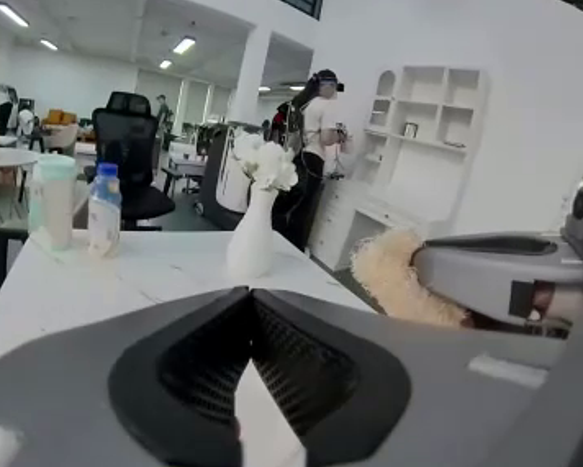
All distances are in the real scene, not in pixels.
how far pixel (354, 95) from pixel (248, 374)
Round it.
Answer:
2.9 meters
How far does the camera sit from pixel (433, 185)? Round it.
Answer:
Its depth is about 2.0 meters.
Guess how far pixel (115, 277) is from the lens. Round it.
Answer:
Depth: 0.4 meters.
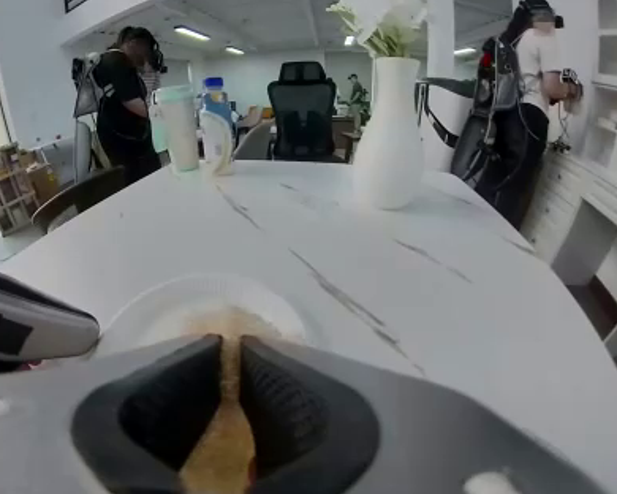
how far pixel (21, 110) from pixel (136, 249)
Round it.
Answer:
4.1 meters
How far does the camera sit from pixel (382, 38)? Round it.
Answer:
Its depth is about 0.2 meters.
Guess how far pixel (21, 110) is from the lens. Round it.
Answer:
Depth: 1.3 meters.
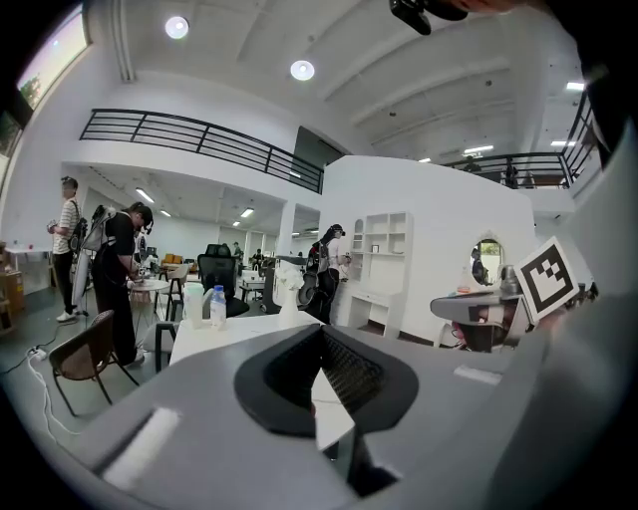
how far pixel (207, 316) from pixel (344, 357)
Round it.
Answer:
1.2 meters
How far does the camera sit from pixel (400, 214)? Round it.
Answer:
Its depth is about 2.1 meters.
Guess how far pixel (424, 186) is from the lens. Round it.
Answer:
Depth: 2.0 meters.
